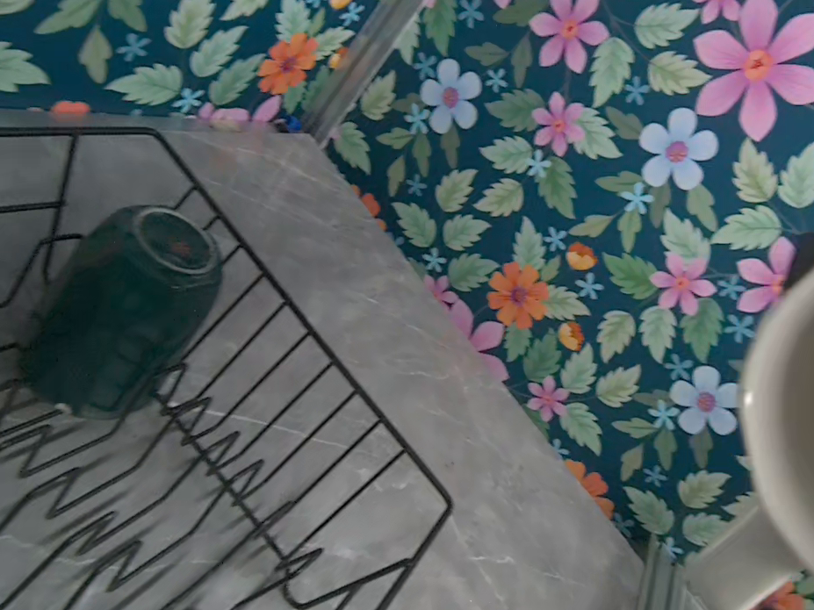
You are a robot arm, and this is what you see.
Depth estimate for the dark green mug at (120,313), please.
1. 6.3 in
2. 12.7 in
2. 12.7 in
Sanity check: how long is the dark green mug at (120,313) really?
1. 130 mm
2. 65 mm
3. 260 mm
1. 130 mm
